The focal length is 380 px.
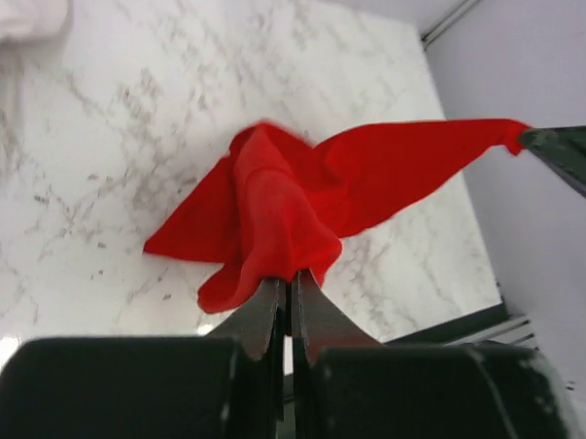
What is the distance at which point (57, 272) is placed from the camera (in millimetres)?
446

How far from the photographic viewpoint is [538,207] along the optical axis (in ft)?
2.610

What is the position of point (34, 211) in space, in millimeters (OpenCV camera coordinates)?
(-309, -10, 452)

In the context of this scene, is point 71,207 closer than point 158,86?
Yes

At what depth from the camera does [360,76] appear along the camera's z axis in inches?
31.37

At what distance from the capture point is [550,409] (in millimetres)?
30

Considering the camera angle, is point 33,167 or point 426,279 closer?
point 33,167

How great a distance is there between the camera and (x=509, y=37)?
81.9cm

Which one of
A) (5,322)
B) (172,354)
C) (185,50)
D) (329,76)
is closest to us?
(172,354)

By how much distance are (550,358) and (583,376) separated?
0.062 m

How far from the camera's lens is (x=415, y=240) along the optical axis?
0.738 metres

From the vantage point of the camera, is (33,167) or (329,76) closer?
(33,167)

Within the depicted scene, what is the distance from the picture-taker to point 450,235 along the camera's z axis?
79.0 cm

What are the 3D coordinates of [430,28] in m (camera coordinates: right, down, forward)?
(0.350, -0.488, 0.967)

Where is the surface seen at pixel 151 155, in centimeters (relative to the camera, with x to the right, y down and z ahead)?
(-20.1, -9.0, 53.8)

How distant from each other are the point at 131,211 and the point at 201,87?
0.234 meters

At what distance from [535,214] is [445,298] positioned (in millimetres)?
283

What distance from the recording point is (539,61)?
771mm

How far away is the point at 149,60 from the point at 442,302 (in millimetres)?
664

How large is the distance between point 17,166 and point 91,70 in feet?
0.565

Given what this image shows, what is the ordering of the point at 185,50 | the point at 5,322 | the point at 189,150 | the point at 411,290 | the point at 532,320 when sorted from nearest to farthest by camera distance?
the point at 5,322 → the point at 189,150 → the point at 185,50 → the point at 411,290 → the point at 532,320

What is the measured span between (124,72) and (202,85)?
0.378 ft

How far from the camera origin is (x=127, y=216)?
501mm
